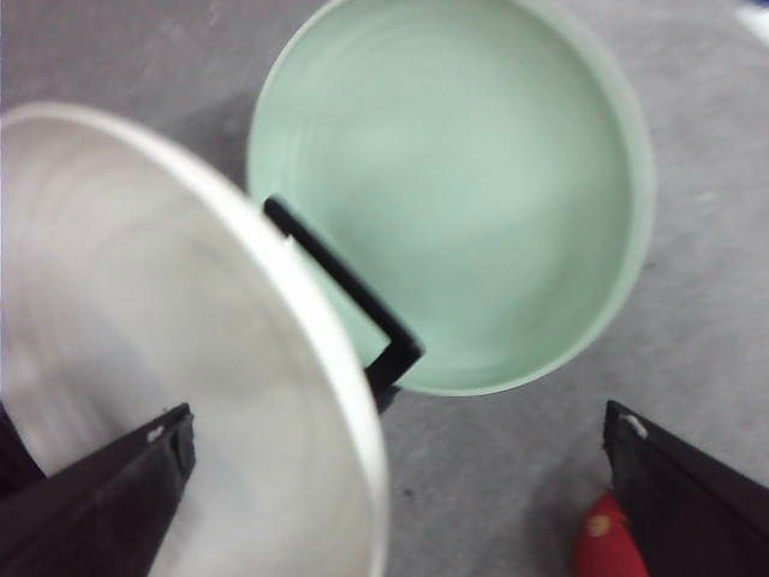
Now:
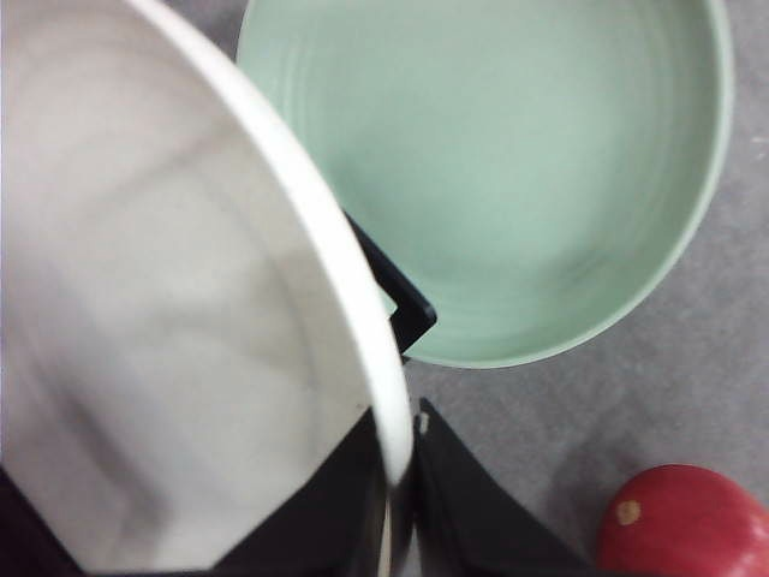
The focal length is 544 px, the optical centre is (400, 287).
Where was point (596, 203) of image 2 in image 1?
[558, 252]
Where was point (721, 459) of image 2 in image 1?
hidden
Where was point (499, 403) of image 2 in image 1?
[482, 429]
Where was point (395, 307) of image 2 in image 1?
[388, 341]
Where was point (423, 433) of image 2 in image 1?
on the gripper
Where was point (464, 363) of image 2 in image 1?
[449, 390]
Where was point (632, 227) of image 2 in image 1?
[588, 272]
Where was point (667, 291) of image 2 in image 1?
[632, 328]
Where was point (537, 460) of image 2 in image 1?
[518, 482]
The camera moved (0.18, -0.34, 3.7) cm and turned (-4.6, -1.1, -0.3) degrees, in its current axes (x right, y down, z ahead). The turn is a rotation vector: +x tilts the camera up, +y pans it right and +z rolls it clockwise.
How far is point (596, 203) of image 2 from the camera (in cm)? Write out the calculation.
Same point in image 1: (558, 252)
Lens distortion: small
Without the rotation = (558, 252) rotated by (4.6, 1.1, 0.3) degrees = (571, 208)
Parallax in x = 571 − 596 = -25 px
Pixels from centre = 571 − 400 = 171 px
Depth = (focal length × move right − pixels from centre × move ahead) ÷ parallax = (544 × 0.18 − 171 × 3.7) ÷ (-25) = (97.92 − 632.7) ÷ (-25) = -534.78 ÷ (-25) = 21.4 cm
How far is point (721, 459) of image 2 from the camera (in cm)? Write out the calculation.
Same point in image 1: hidden, so can't triangulate
Estimated depth ≈ 31.6 cm
